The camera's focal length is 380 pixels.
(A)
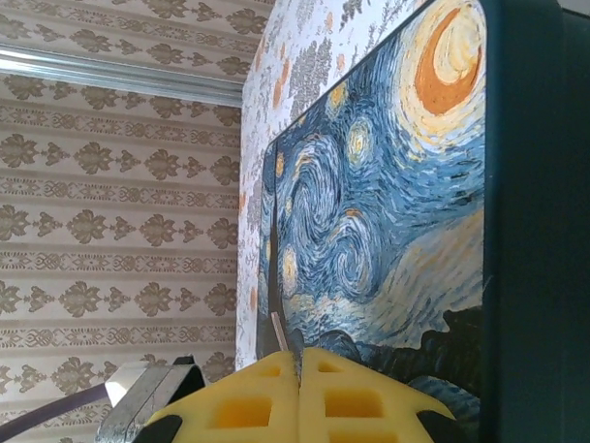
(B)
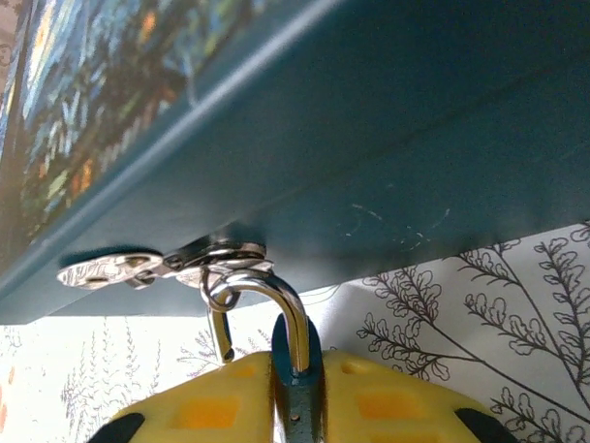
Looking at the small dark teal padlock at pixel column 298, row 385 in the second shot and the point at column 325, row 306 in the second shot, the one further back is the point at column 325, row 306 in the second shot.
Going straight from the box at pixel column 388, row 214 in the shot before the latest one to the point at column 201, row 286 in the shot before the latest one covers 74.2 cm.
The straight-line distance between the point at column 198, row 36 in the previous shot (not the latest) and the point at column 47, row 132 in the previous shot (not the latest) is 36.1 cm.
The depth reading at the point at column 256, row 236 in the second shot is 6.7 cm.
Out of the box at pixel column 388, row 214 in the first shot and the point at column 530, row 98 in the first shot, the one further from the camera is the box at pixel column 388, row 214 in the first shot.
